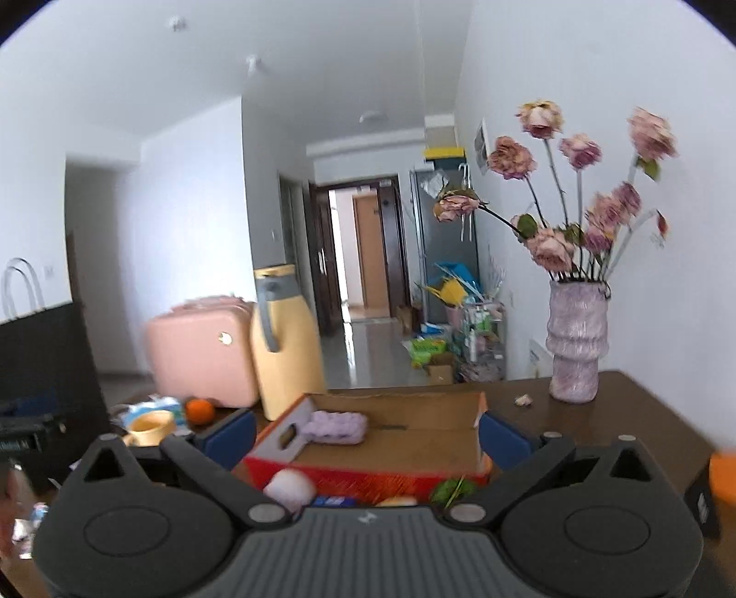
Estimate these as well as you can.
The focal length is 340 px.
Input: Along whichever side is longest, how long is the purple woven cloth at 325,428? (in inches) Just the number.
Output: 4.3
Input: The purple woven cloth at 325,428 is how far from the camera? (in inches) Just the number.
Output: 22.3
